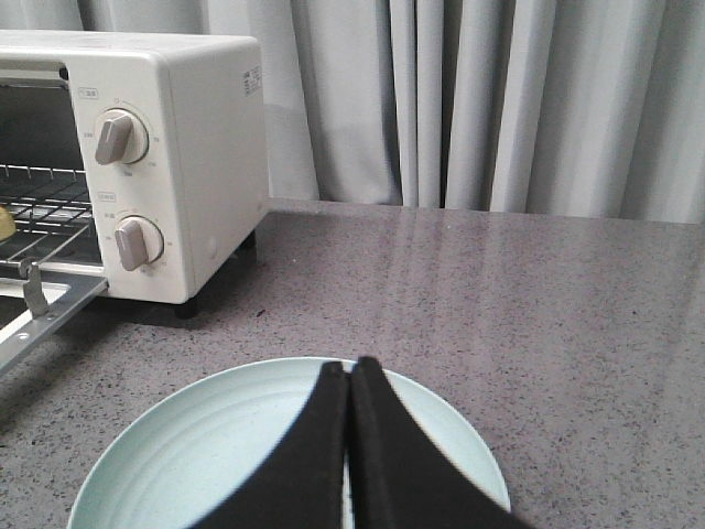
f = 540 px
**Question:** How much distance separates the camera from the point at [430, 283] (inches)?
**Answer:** 20 inches

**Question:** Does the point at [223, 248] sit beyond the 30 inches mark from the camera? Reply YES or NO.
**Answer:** NO

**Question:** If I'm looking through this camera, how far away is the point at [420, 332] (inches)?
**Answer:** 17 inches

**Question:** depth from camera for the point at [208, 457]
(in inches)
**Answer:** 12 inches

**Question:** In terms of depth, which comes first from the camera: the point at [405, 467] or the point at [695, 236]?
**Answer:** the point at [405, 467]

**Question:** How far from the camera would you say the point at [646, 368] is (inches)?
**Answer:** 15 inches

